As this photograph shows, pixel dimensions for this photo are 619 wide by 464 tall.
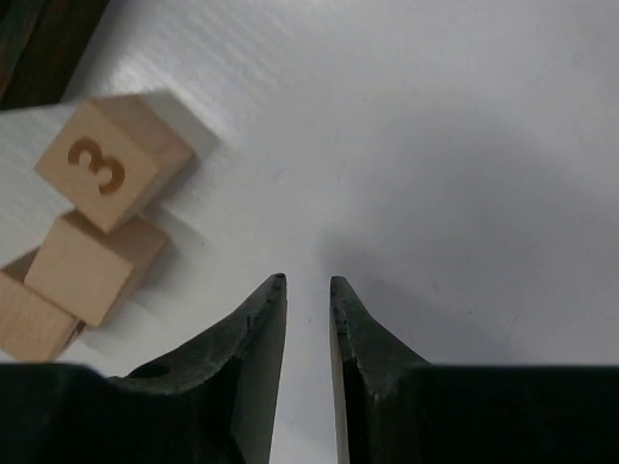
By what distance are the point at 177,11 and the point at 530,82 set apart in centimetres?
11.6

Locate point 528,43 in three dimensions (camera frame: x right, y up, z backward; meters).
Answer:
(0.069, 0.059, -0.143)

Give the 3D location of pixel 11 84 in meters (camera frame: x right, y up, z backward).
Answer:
(-0.086, 0.043, -0.137)

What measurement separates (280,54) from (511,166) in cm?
8.6

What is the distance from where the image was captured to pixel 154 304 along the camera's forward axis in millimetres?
190

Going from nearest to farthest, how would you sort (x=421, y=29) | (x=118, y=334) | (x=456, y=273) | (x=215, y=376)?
(x=215, y=376), (x=421, y=29), (x=456, y=273), (x=118, y=334)

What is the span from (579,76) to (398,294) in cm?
9.5

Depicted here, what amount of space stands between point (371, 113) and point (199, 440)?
120 millimetres

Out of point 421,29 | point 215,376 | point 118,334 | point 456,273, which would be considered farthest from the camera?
point 118,334

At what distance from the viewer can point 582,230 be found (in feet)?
0.531

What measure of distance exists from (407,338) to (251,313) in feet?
0.301

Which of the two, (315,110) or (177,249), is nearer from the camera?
(315,110)

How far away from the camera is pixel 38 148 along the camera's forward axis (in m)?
0.172

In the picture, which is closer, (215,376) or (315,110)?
(215,376)

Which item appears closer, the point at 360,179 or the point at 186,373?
the point at 186,373

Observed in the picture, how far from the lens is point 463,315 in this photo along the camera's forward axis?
0.178 m

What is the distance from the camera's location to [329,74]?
0.502 feet

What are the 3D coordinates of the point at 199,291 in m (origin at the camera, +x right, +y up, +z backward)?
(-0.043, -0.023, -0.186)

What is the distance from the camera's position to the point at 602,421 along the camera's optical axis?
3.0 centimetres

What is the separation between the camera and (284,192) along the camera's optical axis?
0.168 m

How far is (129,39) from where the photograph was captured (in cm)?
15.6

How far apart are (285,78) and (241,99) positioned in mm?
17

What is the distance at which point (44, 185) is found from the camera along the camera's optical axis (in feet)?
0.581
